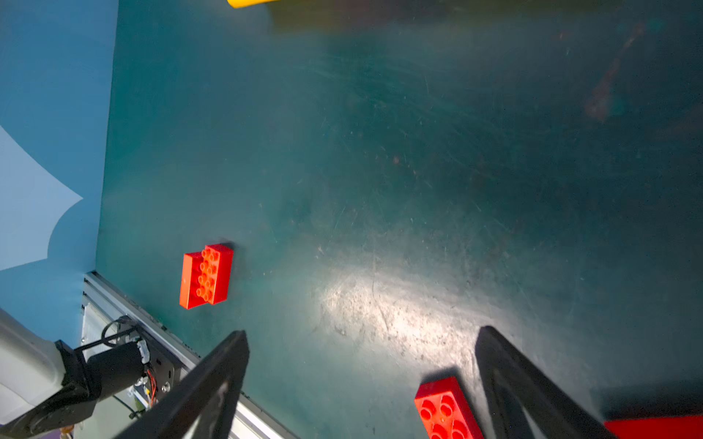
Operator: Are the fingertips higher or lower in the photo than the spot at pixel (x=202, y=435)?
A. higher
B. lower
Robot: A.
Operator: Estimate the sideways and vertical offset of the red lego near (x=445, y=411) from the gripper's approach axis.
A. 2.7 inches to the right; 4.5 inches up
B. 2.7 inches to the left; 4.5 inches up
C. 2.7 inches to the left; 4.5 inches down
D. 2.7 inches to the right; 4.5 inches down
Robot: D.
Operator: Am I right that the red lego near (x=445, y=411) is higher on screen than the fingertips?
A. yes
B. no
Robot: B.
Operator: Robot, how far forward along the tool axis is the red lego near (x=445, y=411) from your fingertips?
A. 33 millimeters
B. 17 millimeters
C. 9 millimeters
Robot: A.
